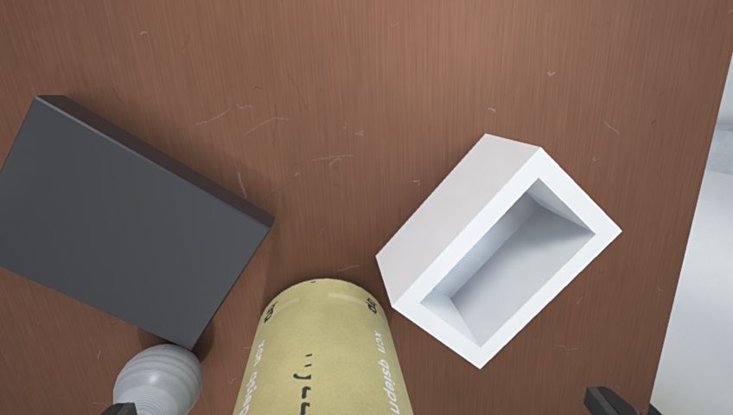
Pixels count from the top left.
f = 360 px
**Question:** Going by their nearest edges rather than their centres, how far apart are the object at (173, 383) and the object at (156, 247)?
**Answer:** 0.5 cm

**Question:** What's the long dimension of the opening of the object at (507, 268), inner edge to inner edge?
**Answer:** 7.0 cm

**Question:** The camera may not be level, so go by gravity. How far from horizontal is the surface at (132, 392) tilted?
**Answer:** 38 deg

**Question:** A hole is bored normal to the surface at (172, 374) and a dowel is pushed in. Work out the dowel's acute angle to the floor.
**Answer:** 27 deg

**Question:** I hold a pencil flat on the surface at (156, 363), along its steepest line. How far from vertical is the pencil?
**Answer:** 17 deg

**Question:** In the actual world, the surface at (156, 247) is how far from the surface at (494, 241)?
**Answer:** 16.8 cm

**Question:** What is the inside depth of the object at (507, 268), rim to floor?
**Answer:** 4.2 cm

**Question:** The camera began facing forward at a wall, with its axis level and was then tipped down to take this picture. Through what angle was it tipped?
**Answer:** 71 deg

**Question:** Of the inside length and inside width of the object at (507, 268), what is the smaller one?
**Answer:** 3.9 cm

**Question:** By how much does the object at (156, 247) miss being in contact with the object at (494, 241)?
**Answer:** 5.8 cm

